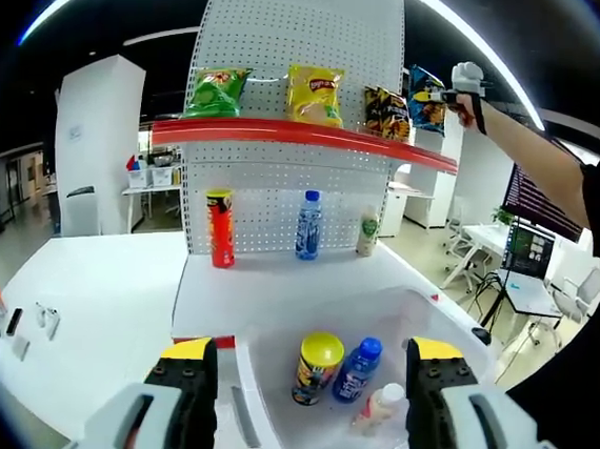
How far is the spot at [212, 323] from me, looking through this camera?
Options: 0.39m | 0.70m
0.39m
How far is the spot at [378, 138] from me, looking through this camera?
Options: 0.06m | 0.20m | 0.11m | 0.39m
0.39m
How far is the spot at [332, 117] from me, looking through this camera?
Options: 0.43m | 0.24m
0.43m
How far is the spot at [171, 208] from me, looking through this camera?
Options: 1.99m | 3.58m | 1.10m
3.58m
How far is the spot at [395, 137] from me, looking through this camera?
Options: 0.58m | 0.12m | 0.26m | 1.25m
0.58m
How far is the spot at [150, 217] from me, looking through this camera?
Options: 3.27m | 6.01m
3.27m
